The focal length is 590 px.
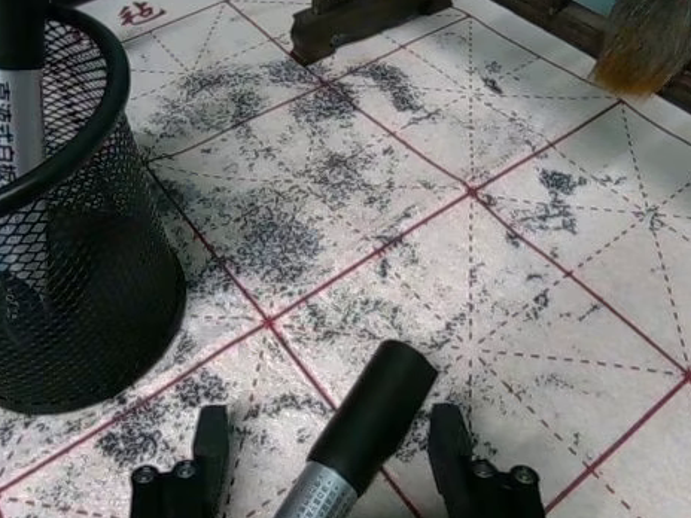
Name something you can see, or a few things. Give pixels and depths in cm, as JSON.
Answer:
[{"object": "marker", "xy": [343, 456], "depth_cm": 16.8}]

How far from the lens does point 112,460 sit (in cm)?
18.0

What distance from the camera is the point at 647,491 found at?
18.1 centimetres

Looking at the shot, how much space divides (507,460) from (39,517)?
0.142 m

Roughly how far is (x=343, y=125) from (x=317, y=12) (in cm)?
6.4

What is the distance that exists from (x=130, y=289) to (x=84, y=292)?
0.71 inches

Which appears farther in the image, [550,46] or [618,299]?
[550,46]

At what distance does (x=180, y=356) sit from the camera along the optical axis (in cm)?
20.2

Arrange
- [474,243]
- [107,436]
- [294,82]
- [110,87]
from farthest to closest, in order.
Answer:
[294,82] > [474,243] > [107,436] > [110,87]

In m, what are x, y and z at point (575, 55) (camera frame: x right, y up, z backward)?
(0.119, 0.106, -0.309)

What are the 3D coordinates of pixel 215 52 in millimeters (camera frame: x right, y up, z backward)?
(-71, 112, -311)

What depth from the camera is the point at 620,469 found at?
0.604 feet

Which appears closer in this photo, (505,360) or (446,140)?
(505,360)

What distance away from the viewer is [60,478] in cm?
17.6

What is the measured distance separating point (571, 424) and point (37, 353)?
0.164 metres

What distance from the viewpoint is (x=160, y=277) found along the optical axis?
0.191m

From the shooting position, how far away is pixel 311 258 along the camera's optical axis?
229 millimetres

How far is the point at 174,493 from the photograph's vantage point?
0.133 meters
